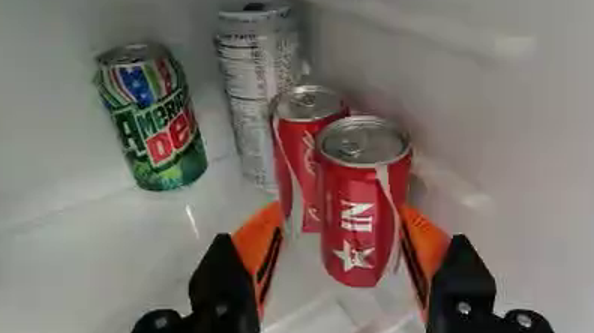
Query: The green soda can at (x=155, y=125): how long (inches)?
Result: 5 inches
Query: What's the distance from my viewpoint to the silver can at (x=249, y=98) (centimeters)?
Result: 27 centimeters
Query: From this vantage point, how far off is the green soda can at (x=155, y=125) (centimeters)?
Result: 29 centimeters
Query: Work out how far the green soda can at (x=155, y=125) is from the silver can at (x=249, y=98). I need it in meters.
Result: 0.08 meters
